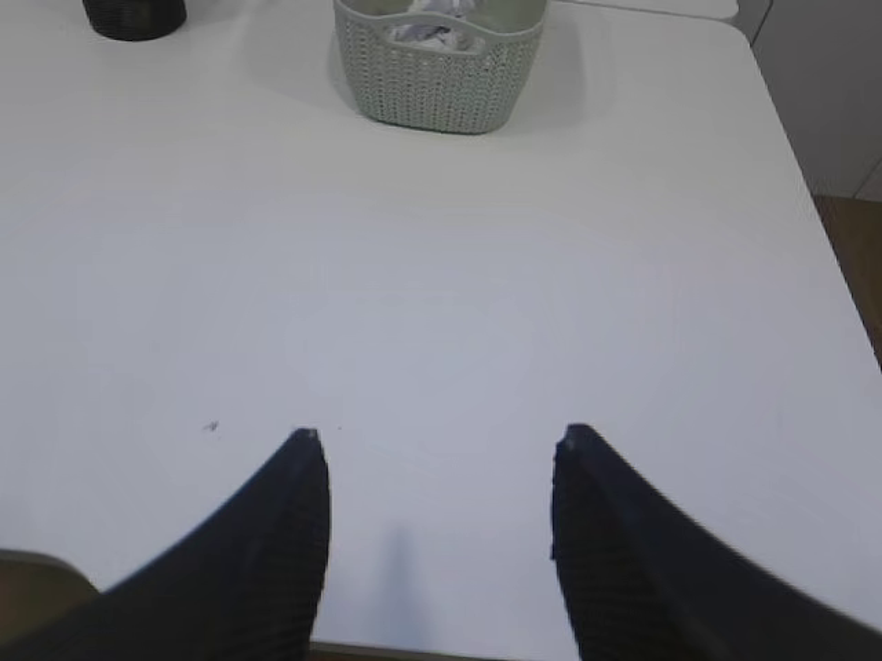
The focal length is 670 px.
To be in line with the basket at 411,86, the fingertips should slide 1.1cm left.
Moving straight along its axis, the tool tip reaches the level of the basket at 411,86 after 40.8cm.
To line up on the basket at 411,86, the camera view shows the gripper should go up.
